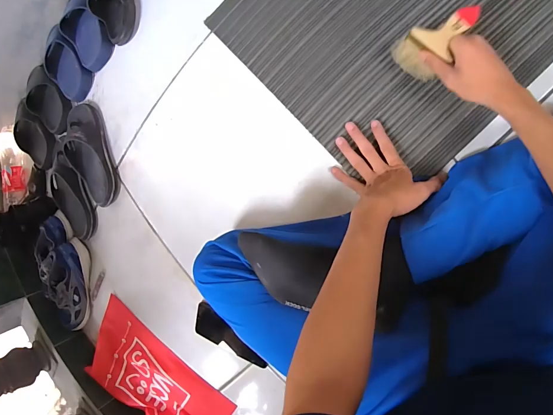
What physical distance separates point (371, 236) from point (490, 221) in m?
0.143

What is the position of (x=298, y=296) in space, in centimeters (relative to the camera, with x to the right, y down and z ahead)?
(2.6, 11.6, 46.6)

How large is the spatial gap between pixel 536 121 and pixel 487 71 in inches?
3.34

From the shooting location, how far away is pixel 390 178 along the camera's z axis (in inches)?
18.47

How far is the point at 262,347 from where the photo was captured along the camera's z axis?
20.67 inches

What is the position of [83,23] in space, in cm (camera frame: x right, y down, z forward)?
(-53.7, -45.5, 75.9)

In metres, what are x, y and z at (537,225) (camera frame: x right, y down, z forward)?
(0.307, 0.021, 0.350)

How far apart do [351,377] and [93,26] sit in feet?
2.999

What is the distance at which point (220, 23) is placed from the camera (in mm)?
614

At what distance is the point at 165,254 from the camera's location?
717 mm

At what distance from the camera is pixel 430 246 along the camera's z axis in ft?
1.359

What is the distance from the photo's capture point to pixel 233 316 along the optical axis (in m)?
0.528

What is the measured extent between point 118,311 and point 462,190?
32.20 inches

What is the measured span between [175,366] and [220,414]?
5.91 inches

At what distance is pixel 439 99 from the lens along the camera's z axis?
477mm

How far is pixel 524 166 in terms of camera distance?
35.1 cm

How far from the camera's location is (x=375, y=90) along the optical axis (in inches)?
20.33
